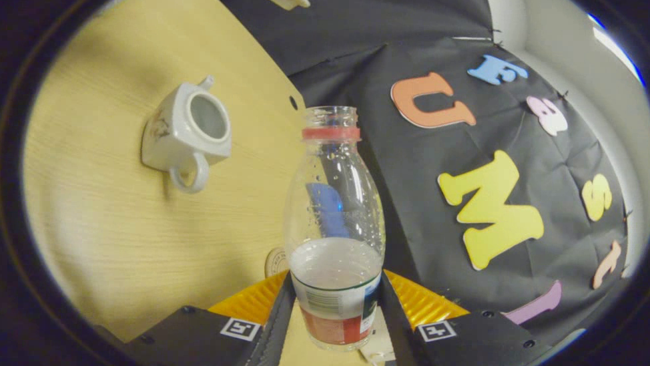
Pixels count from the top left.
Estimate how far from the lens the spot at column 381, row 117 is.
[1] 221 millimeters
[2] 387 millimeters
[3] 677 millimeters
3
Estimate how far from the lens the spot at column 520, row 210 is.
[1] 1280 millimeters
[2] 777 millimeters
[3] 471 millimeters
3
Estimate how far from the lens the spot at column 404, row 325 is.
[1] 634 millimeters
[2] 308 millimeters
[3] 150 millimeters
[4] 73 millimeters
4
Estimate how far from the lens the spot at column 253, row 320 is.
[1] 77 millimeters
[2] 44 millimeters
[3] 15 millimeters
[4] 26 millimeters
1
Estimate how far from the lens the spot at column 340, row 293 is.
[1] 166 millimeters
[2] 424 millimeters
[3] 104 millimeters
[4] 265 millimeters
3
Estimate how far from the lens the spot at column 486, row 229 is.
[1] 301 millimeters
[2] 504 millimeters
2
